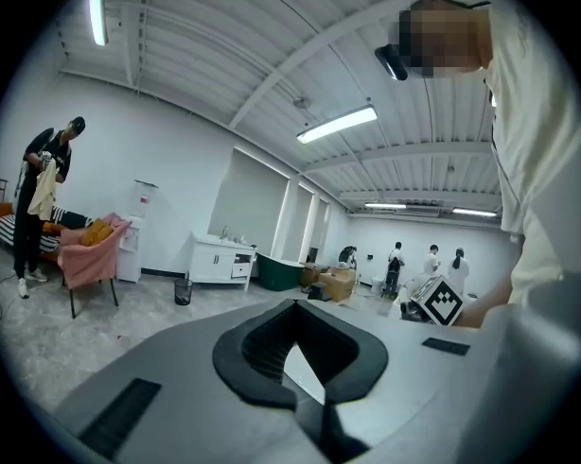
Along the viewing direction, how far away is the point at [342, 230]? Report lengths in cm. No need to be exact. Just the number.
512

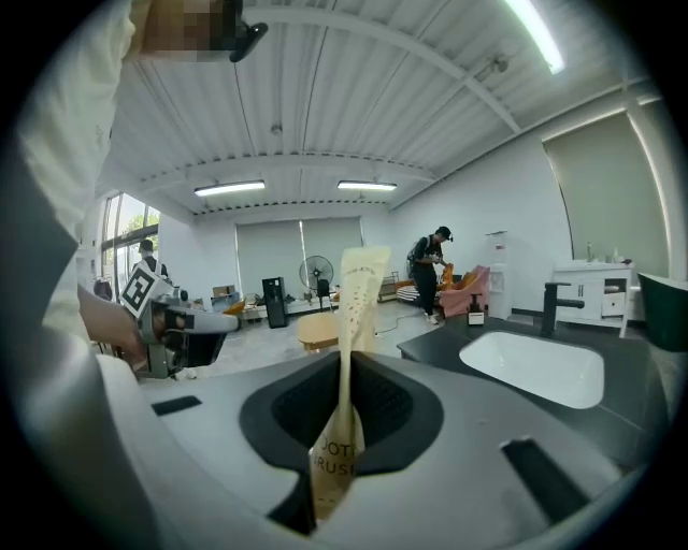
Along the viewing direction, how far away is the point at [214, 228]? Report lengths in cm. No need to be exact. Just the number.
352

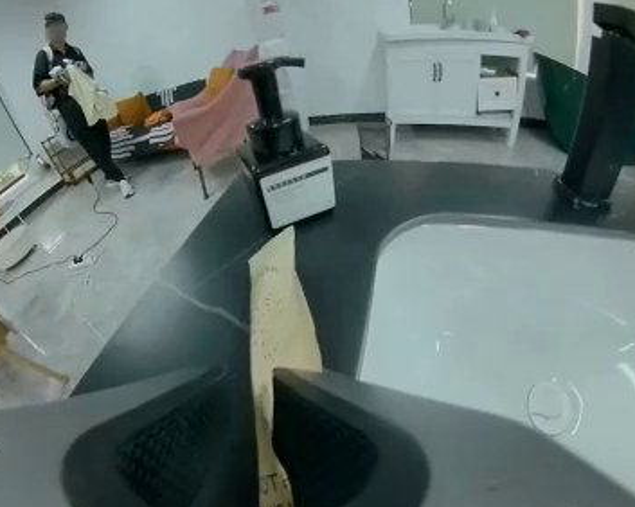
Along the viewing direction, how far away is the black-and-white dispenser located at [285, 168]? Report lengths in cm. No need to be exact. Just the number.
21

